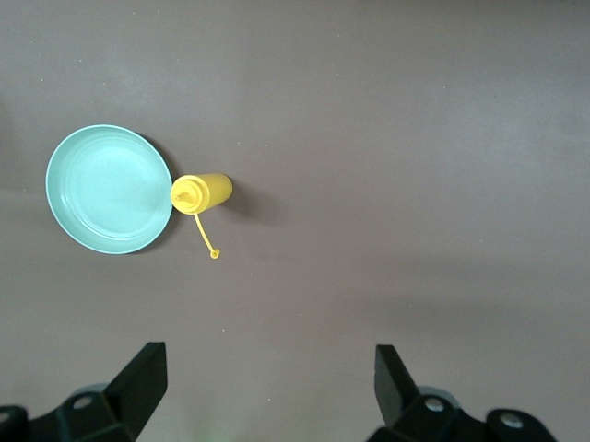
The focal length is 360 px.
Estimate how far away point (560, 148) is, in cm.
53.6
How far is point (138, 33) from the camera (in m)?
0.52
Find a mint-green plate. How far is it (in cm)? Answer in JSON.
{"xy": [107, 180], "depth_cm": 55.8}
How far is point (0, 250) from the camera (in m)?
0.59
